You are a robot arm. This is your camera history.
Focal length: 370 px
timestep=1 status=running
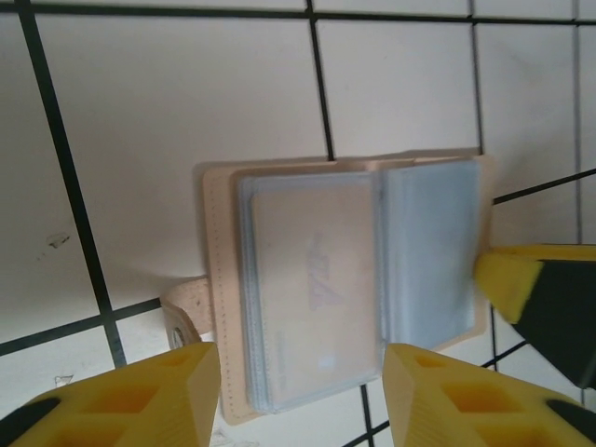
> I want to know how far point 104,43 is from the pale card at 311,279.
112mm
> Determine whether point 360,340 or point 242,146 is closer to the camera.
point 242,146
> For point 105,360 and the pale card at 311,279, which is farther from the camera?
the pale card at 311,279
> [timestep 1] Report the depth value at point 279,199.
145mm
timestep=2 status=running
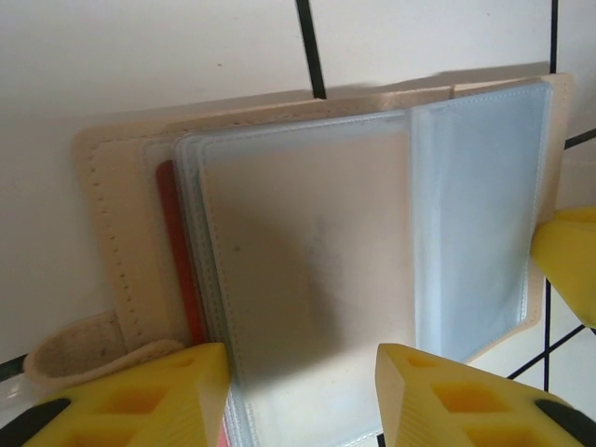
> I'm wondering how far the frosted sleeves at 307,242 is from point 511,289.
99mm
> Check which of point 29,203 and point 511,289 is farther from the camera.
point 511,289
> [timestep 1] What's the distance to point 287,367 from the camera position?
154mm
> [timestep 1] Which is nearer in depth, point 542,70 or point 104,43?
point 104,43
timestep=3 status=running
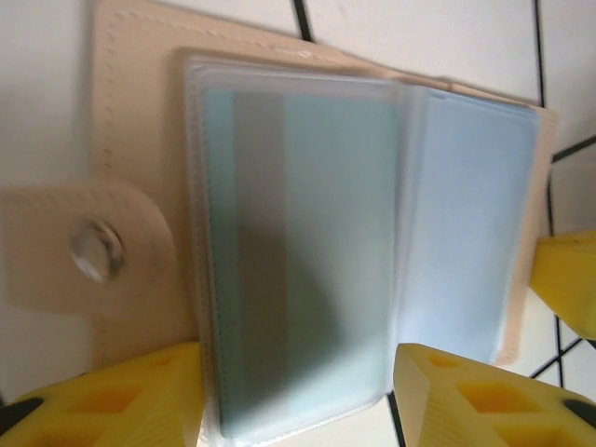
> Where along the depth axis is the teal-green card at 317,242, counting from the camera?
98mm
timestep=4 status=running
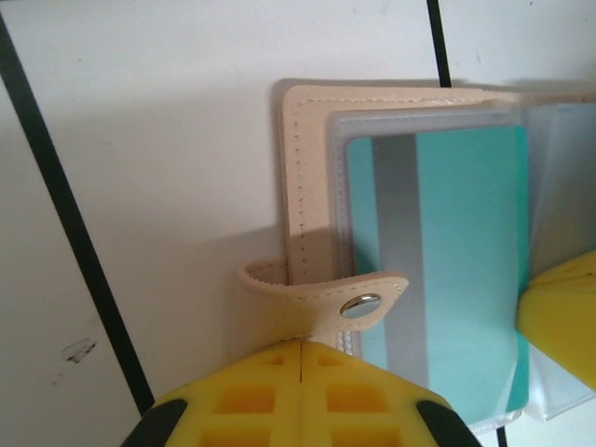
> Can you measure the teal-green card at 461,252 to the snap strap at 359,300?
34mm
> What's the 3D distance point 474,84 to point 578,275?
62mm
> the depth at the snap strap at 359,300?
89mm
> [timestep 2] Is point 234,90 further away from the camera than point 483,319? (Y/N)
N
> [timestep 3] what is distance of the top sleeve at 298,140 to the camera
92mm
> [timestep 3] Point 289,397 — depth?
101mm
